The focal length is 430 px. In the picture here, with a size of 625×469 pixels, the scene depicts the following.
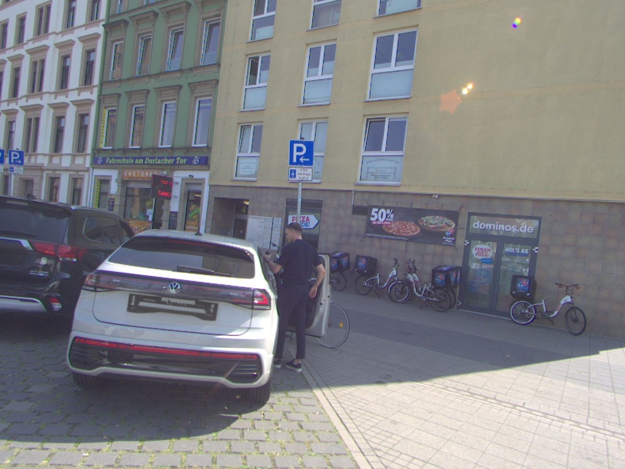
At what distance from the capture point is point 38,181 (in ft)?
86.8

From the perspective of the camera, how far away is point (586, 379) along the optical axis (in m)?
6.36

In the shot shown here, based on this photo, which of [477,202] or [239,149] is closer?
[477,202]

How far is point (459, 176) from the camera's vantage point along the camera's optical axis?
1265 cm

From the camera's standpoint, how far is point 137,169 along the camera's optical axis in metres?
21.3

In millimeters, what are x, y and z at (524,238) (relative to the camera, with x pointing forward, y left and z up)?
(11660, -5834, -120)

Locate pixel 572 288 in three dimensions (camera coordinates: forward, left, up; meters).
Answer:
(10.92, -6.75, -1.35)

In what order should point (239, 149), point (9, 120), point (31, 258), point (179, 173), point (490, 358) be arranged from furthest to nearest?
point (9, 120), point (179, 173), point (239, 149), point (490, 358), point (31, 258)

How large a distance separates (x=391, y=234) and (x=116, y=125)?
16380 millimetres

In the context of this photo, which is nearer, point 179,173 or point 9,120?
point 179,173

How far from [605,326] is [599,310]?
0.39 m

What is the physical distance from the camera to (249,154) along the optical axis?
1744 centimetres

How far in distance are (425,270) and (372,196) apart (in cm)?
297

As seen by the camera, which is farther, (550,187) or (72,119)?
(72,119)

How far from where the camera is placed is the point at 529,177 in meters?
11.6

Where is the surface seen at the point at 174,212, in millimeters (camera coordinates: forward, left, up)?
(19699, 6277, 940)

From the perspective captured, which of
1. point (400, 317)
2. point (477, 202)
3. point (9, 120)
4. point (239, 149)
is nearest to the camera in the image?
point (400, 317)

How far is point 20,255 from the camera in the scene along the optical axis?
4.98m

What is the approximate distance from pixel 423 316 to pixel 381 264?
343 centimetres

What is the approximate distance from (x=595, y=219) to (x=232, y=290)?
10.9 m

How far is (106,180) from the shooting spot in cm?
2314

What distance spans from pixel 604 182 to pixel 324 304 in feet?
29.8

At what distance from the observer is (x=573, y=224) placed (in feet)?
36.2
